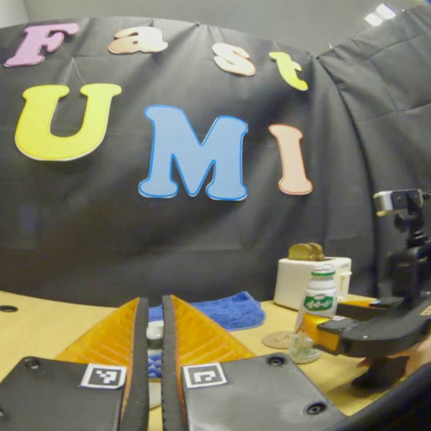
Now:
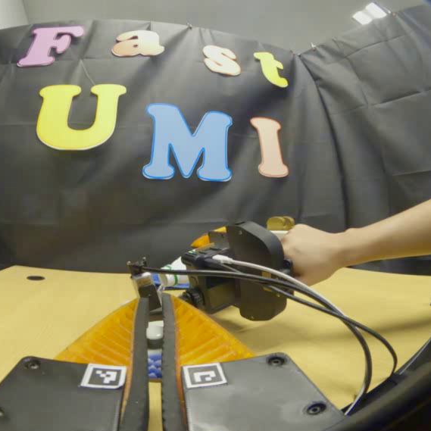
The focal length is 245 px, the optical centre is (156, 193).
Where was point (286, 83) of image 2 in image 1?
[306, 86]
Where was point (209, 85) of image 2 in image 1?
[220, 86]
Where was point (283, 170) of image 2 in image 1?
[307, 186]
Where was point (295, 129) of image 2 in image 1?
[318, 138]
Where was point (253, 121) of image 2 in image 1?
[271, 128]
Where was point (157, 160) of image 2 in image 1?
[157, 174]
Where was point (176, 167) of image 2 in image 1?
[180, 182]
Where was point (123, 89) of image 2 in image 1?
[117, 89]
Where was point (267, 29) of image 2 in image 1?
[280, 29]
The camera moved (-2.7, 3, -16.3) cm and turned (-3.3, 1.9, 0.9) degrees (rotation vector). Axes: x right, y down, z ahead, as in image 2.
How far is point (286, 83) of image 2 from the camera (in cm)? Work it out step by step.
Match in image 1: (306, 86)
Lens distortion: too large to triangulate
Depth by eye ≈ 102.4 cm
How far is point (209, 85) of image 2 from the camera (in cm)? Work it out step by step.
Match in image 1: (220, 86)
Lens distortion: too large to triangulate
Depth by eye ≈ 95.8 cm
